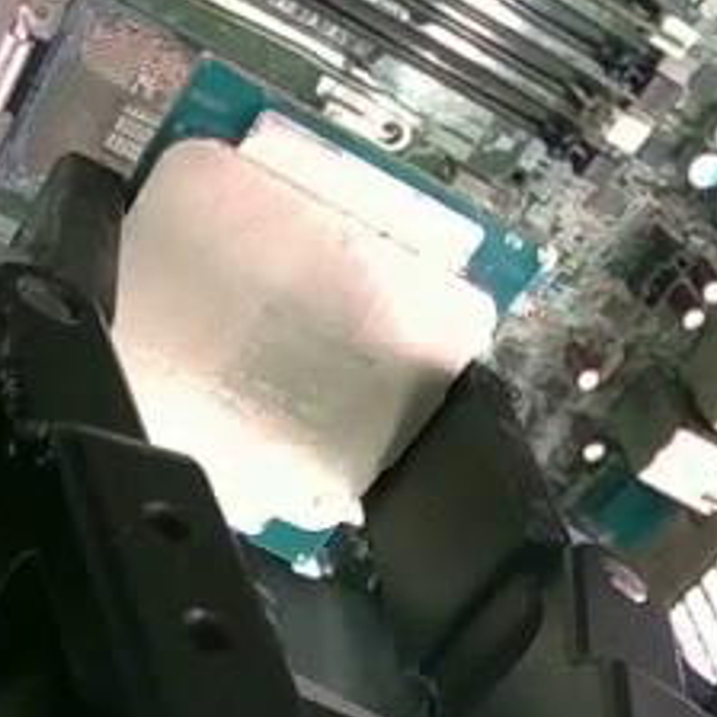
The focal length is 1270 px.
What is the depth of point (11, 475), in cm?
9.3
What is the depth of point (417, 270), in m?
0.14
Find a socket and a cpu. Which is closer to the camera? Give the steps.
Socket: pixel (97, 88), depth ≈ 28.4 cm
Cpu: pixel (286, 347), depth ≈ 14.3 cm
Comparison: 14.3 < 28.4
Closer to the camera: cpu
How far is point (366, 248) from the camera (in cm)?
13.6
